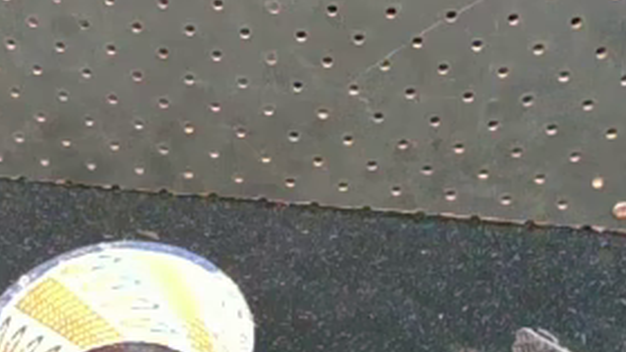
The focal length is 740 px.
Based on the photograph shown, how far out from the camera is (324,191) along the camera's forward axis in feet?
1.245

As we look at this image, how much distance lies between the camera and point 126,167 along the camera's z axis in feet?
1.230

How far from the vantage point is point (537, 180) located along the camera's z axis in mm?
374

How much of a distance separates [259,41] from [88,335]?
152 mm

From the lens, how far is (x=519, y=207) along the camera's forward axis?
382mm

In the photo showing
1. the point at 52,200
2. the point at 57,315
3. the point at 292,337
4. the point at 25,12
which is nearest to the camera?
the point at 57,315

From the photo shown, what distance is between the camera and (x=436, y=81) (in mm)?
349

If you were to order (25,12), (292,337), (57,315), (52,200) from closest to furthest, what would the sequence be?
(57,315), (292,337), (25,12), (52,200)

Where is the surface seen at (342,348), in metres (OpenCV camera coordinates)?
(0.010, 0.069, 0.309)

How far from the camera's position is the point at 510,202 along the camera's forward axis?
380mm

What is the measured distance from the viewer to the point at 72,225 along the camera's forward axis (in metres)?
0.354

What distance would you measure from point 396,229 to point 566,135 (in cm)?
8.8

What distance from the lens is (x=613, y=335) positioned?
1.086 feet

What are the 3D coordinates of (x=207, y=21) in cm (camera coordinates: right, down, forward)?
(-4.9, -7.2, 33.6)

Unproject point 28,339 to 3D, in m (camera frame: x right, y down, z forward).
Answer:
(-0.097, 0.056, 0.242)

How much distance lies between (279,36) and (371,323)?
132 millimetres

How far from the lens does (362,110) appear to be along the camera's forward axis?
35.7cm

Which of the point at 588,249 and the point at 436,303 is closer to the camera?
the point at 436,303

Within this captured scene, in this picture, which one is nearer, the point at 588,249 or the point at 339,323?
the point at 339,323

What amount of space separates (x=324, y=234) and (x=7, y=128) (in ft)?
0.562

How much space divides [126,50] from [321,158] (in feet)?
0.358

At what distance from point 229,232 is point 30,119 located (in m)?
0.119
